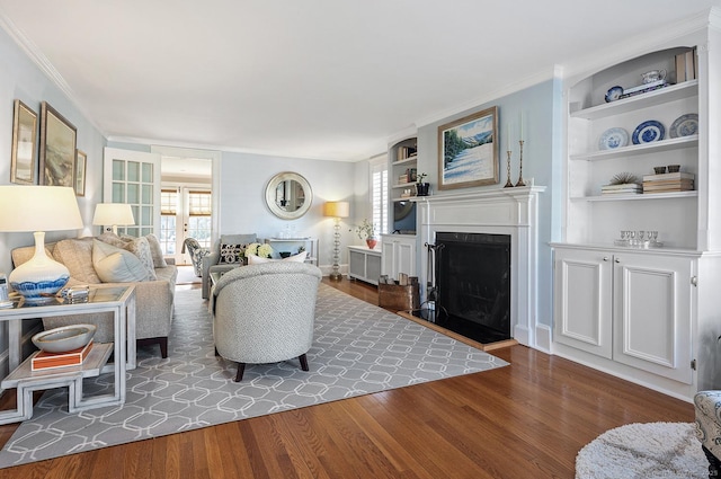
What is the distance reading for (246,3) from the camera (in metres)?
2.39

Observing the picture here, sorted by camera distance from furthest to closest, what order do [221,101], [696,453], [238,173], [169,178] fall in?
[169,178], [238,173], [221,101], [696,453]

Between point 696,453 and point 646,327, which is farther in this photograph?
point 646,327

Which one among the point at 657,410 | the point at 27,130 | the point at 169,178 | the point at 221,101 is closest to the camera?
the point at 657,410

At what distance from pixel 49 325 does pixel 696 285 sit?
14.1ft

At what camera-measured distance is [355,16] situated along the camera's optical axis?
8.29 ft

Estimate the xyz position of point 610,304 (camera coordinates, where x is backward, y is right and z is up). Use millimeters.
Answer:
(-2988, 1863, -488)

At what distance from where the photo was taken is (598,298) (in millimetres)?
3055

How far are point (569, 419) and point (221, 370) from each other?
2.35 meters

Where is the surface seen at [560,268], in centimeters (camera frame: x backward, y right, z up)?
(-337, 168, -25)

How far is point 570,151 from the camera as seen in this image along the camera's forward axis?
3412 mm

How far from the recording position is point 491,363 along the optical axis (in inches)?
126

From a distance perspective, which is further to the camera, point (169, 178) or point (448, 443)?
point (169, 178)

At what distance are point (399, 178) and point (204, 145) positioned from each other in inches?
130

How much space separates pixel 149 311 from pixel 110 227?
3228 millimetres

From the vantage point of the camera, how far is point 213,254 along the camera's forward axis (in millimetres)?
5949

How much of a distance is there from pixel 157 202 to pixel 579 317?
19.4 ft

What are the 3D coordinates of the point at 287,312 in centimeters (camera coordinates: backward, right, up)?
(-274, -50, -50)

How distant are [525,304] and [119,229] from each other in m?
5.66

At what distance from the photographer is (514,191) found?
3.63 metres

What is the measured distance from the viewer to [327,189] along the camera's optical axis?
791 centimetres

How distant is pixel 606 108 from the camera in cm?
316

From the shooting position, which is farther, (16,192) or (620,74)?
(620,74)
